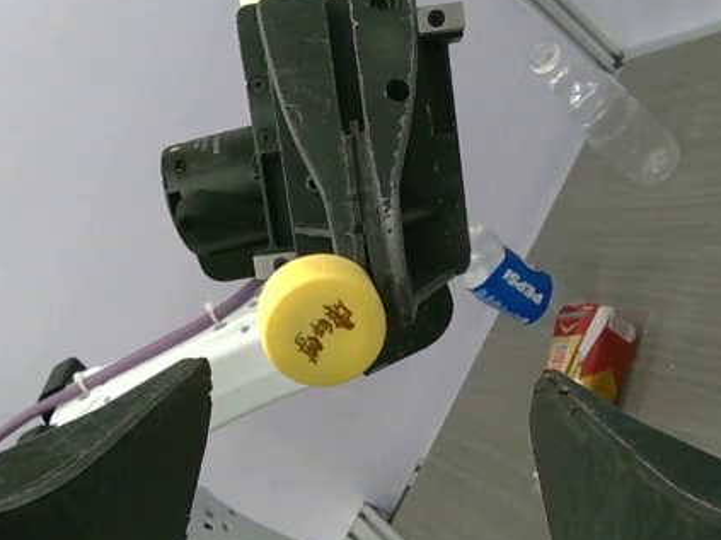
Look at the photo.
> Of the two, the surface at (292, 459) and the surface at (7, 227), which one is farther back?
The surface at (292, 459)
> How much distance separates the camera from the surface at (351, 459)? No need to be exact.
87 centimeters
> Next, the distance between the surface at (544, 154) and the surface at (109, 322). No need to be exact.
62 centimeters
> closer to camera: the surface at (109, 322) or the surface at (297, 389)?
The surface at (297, 389)
